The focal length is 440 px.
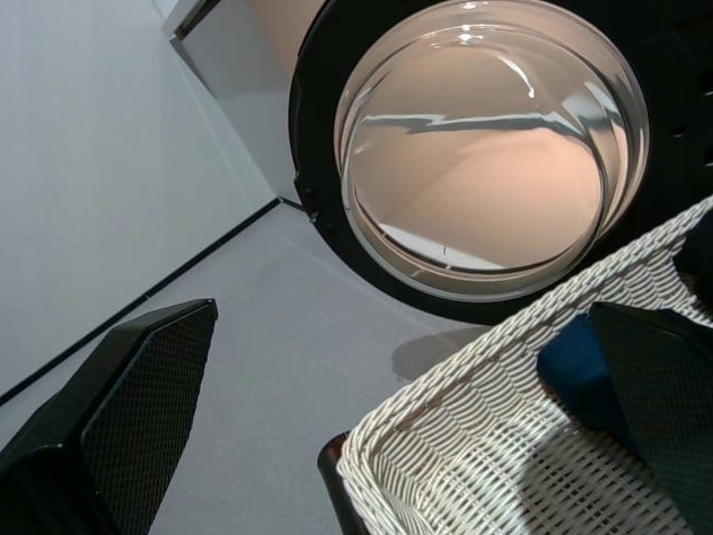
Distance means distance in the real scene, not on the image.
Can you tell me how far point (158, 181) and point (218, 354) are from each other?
0.789 m

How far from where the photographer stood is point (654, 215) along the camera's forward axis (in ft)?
1.348

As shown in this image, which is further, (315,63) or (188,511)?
(188,511)

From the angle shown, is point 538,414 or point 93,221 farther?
point 93,221

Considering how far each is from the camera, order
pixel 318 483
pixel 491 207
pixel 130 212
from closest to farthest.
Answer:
pixel 491 207, pixel 318 483, pixel 130 212

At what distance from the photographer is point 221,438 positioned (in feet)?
3.038

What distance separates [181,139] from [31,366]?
0.965 m

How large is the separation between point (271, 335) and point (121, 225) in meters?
0.838

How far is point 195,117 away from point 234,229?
44.8 cm

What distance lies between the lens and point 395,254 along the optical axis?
47.9cm

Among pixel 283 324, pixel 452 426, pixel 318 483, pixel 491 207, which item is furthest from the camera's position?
pixel 283 324

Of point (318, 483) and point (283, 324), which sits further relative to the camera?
point (283, 324)

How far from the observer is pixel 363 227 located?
461 mm

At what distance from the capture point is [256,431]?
899 millimetres

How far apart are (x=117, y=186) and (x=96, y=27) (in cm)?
50.4

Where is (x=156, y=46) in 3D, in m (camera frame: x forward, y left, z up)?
(1.508, 0.684, 0.754)

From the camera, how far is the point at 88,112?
1449mm

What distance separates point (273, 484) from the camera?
0.784 m

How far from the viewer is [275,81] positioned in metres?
1.081

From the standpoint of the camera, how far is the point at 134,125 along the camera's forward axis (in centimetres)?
153.1

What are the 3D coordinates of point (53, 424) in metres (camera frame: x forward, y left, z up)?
(0.062, 0.043, -0.022)

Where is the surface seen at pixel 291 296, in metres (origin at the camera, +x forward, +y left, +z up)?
(1.244, 0.182, -0.080)

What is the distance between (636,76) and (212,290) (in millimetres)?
1376
